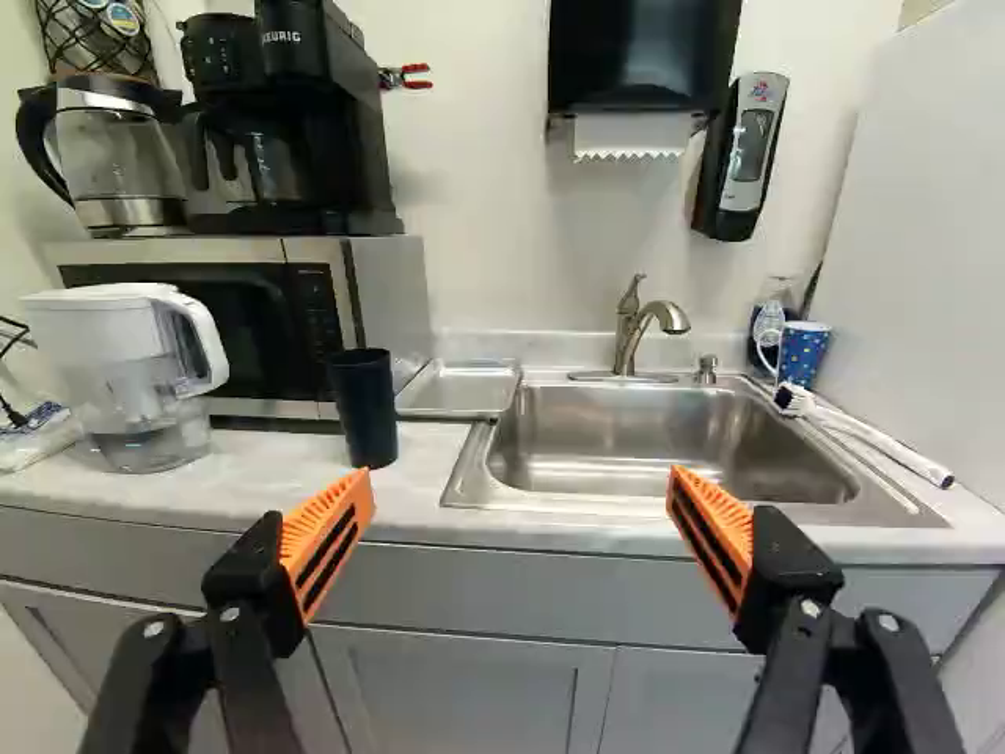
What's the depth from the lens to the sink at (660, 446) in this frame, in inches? Around 35 in.
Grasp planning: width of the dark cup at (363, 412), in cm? Around 8 cm.
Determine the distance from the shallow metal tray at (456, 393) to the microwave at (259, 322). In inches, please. Around 15 in.
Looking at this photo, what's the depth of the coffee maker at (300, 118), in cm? Around 61 cm.
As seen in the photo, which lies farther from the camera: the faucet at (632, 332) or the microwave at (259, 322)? The faucet.
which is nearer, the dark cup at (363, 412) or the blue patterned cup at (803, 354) The dark cup.
